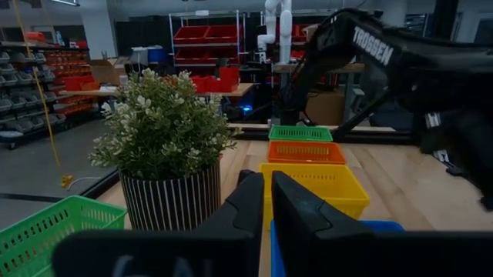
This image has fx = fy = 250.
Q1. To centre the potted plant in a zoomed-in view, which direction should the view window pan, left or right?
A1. left

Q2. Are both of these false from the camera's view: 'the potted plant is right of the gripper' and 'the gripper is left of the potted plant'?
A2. yes

